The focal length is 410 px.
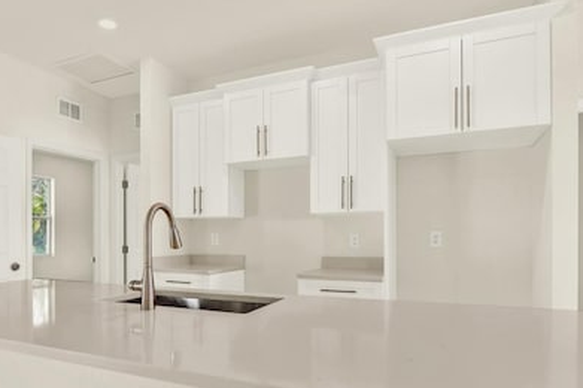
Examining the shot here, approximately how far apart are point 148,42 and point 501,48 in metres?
2.60

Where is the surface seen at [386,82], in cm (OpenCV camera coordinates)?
(63, -75, 290)

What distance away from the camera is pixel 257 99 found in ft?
11.4

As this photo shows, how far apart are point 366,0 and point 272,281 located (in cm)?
240

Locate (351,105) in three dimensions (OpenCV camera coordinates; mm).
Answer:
(445, -674, 3249)

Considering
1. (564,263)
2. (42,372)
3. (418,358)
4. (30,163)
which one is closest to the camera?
(418,358)

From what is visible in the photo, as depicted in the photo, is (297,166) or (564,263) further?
(297,166)

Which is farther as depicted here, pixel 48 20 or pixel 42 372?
pixel 48 20

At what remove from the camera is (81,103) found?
433 centimetres

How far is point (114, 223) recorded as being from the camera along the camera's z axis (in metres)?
4.59

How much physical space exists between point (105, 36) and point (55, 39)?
43 cm

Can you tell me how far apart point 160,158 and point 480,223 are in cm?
274

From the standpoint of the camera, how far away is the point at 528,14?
2.56 meters

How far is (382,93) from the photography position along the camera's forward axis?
309 centimetres

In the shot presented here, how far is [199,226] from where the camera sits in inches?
161

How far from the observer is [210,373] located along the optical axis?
75 centimetres

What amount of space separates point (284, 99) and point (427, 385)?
2900 mm

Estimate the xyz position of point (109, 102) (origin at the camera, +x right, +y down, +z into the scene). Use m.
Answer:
(-2.15, -1.07, 4.73)

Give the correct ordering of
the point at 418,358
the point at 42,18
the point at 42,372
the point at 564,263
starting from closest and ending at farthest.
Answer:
the point at 418,358
the point at 42,372
the point at 564,263
the point at 42,18

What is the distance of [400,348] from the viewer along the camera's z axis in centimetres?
95

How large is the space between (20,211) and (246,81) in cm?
231

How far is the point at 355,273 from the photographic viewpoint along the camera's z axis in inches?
128

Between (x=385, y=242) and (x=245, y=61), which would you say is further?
(x=245, y=61)
